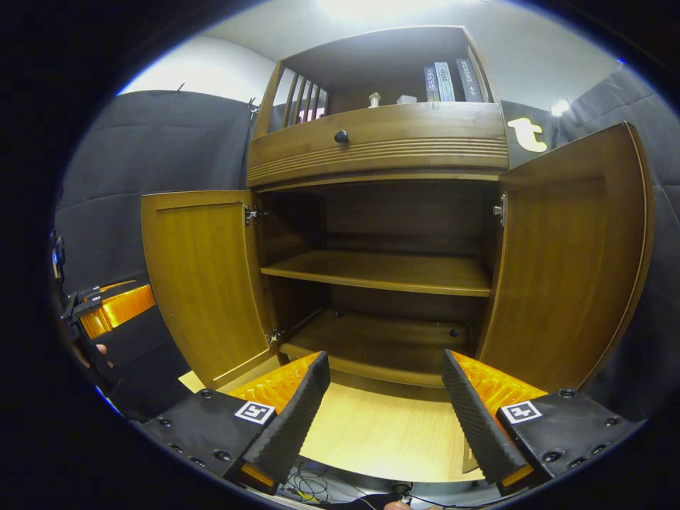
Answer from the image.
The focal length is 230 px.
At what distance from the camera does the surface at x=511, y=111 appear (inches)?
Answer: 28.8 in
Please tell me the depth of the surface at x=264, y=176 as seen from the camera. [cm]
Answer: 49.0 cm
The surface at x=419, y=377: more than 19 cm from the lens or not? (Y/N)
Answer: Y
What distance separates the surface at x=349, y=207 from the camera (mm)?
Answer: 811 mm
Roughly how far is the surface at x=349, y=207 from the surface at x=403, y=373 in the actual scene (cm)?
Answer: 63.8 cm
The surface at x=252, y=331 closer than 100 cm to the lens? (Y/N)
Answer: Y
